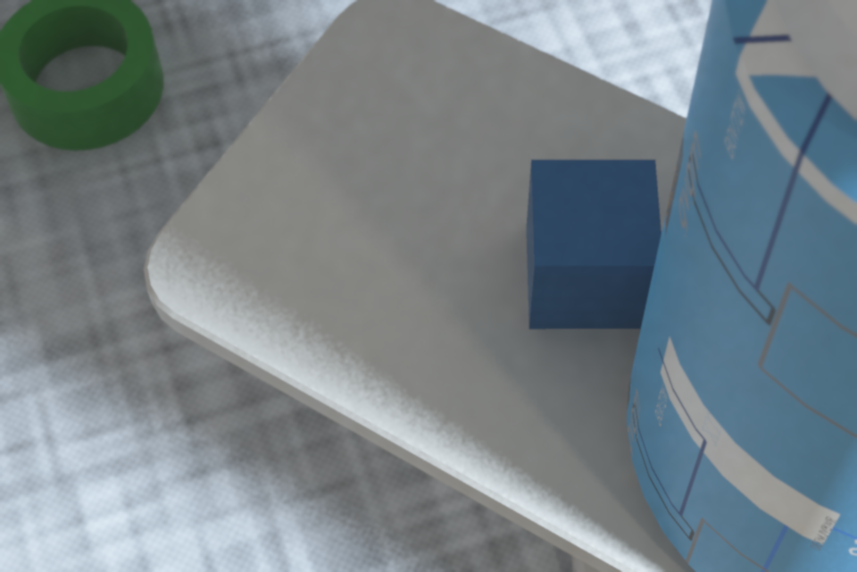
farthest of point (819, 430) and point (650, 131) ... point (650, 131)
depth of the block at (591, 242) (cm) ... 29.7
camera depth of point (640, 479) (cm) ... 29.1
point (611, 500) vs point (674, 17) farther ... point (674, 17)
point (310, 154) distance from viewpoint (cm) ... 34.0
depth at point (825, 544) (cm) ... 24.2
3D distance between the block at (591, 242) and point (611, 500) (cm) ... 5.0
